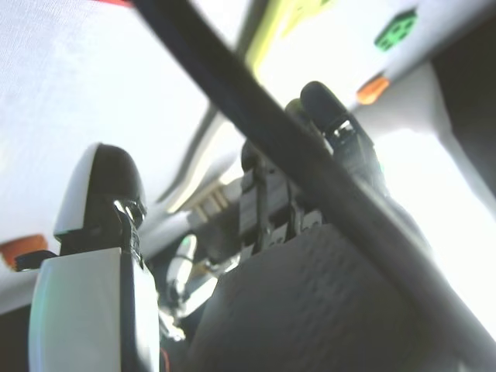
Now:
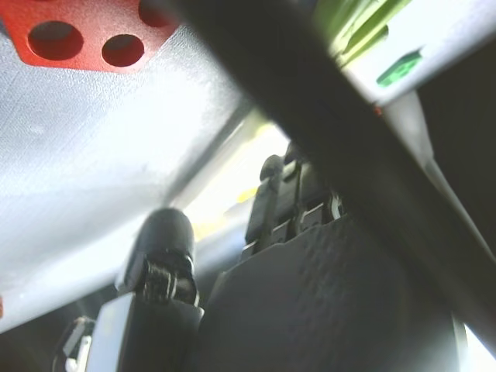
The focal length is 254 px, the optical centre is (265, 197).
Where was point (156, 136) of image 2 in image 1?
[163, 80]
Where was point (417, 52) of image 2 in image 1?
[412, 11]
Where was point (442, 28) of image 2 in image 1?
out of view
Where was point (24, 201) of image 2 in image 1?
[64, 134]
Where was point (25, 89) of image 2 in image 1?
[63, 21]
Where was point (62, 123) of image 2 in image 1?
[89, 56]
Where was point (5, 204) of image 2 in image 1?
[50, 133]
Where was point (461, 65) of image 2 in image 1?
[476, 32]
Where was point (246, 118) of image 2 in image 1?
hidden
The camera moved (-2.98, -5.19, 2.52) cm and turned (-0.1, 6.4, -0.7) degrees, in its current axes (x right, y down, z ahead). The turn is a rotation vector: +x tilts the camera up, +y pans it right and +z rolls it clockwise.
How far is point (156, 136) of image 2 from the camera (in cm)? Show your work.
Same point in image 1: (163, 80)
Lens distortion: small
Corrected for the turn = (163, 80) rotated by (0.1, -6.4, 0.7) degrees = (130, 72)
Shift in y = 72 − 136 = -64 px
Pixels from centre = 72 − 197 = -125 px
Depth = (focal length × move down − pixels from centre × move ahead) ÷ shift = (254 × (-5.19) − (-125) × 2.52) ÷ (-64) = (-1318.26 − (-315)) ÷ (-64) = -1003.26 ÷ (-64) = 15.7 cm
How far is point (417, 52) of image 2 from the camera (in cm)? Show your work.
Same point in image 1: (412, 11)
Lens distortion: small
Corrected for the turn = (412, 11) rotated by (0.1, -6.4, 0.7) degrees = (379, 22)
Shift in x = 379 − 417 = -38 px
Pixels from centre = 379 − 265 = 114 px
Depth = (focal length × move right − pixels from centre × move ahead) ÷ shift = (254 × (-2.98) − 114 × 2.52) ÷ (-38) = (-756.92 − 287.28) ÷ (-38) = -1044.2 ÷ (-38) = 27.5 cm
